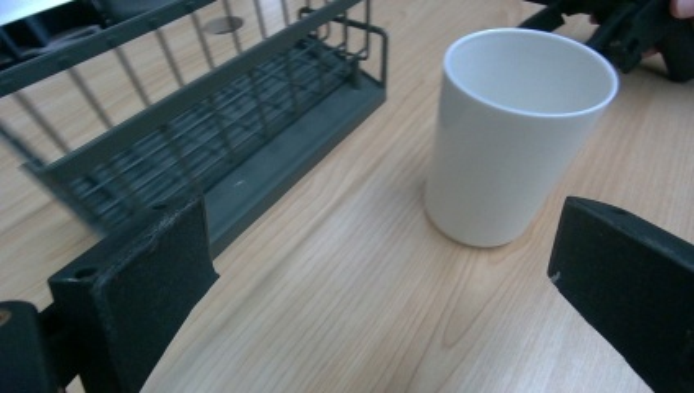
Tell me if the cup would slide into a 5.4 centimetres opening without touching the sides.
no
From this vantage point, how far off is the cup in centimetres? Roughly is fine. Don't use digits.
fifteen centimetres
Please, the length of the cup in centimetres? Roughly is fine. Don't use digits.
twelve centimetres
